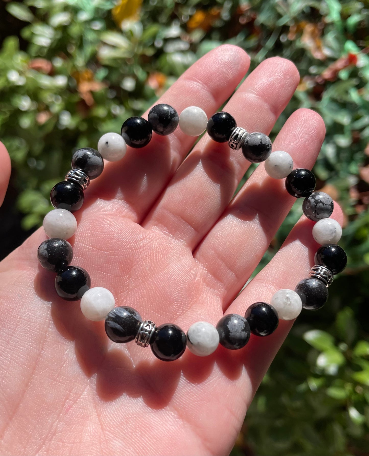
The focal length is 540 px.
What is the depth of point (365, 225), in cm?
13.9
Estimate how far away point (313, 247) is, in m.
0.13
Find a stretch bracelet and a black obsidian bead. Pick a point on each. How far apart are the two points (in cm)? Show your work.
Stretch bracelet: at (228, 322), depth ≈ 12.0 cm
Black obsidian bead: at (122, 324), depth ≈ 11.6 cm
Offset in the image plane ≈ 2.3 cm
Depth offset = 12.0 − 11.6 = 0.4 cm
Total distance = √(offset in the image plane² + depth offset²) = √(2.3² + 0.4²) = 2.3 cm
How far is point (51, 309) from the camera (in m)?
0.12
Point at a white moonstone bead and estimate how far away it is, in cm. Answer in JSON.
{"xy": [97, 303], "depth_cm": 11.9}
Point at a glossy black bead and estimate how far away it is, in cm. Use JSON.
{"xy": [168, 342], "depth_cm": 11.5}
